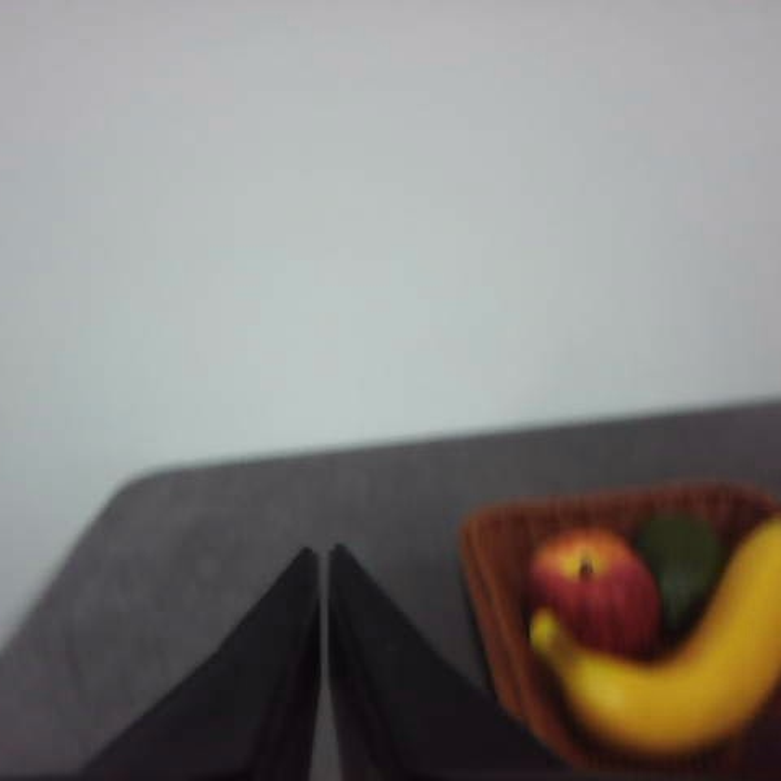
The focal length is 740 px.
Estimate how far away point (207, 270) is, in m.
0.707
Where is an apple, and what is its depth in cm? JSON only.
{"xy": [593, 588], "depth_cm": 37.6}
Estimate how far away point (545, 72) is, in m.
0.650
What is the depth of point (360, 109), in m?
0.660
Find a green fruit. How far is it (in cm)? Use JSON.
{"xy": [684, 562], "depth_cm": 40.8}
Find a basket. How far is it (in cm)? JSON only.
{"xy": [490, 601], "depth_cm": 39.8}
